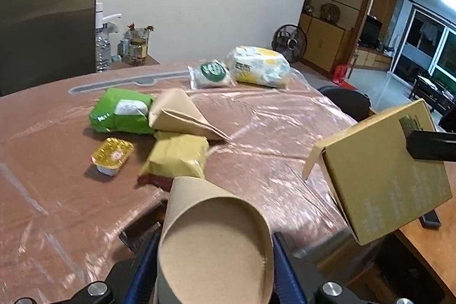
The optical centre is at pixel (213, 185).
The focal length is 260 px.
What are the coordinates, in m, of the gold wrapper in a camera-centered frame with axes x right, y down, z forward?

(-0.035, -0.026, 0.258)

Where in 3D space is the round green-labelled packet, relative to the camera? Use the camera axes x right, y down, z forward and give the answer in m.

(0.001, -0.188, 0.423)

